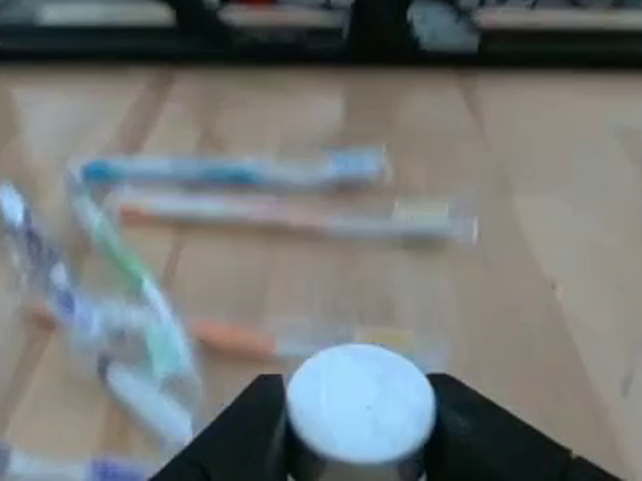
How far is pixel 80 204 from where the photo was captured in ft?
1.198

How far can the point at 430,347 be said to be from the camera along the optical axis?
28.2 centimetres

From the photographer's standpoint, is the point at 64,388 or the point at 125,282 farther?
the point at 125,282

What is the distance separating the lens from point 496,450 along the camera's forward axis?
75 millimetres

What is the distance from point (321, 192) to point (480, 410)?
0.309 metres

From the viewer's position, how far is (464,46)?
1.843 ft

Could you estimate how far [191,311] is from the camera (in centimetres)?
29.7

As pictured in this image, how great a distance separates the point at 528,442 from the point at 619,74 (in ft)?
1.874

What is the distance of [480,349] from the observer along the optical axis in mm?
282

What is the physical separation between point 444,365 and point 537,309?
6.4 centimetres

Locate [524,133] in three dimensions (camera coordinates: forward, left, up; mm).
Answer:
(468, -143, 75)

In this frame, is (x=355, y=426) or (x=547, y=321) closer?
(x=355, y=426)

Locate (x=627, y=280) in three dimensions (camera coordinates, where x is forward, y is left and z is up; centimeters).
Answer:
(32.8, -15.3, -2.0)

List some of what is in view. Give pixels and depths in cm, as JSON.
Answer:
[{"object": "white cap", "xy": [359, 406], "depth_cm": 9.1}]

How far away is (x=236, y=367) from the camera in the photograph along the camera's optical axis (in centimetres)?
26.9

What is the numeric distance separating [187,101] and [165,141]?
70 millimetres

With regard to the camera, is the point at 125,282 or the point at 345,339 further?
the point at 125,282

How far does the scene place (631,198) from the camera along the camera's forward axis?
39.7 cm
